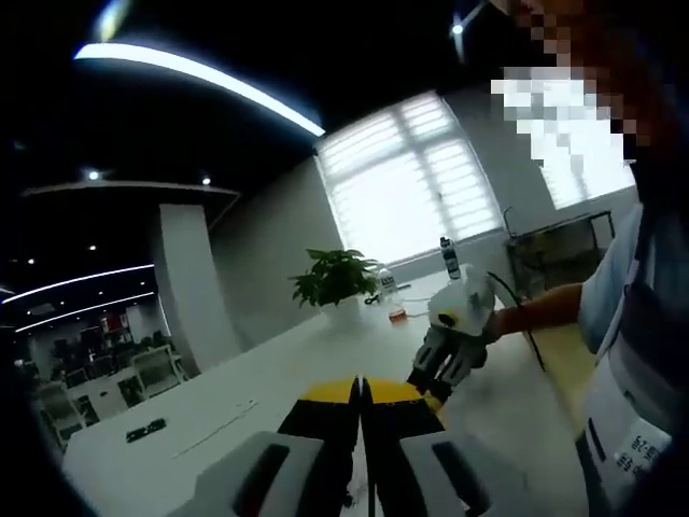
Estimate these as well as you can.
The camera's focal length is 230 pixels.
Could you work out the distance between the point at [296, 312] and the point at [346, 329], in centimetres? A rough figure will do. about 200 cm
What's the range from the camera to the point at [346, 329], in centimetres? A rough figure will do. about 92 cm
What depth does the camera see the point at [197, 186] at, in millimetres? about 2186 mm
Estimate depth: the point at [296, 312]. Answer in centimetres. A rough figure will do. about 277 cm
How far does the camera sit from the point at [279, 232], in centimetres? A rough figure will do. about 274 cm
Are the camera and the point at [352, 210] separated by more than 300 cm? no
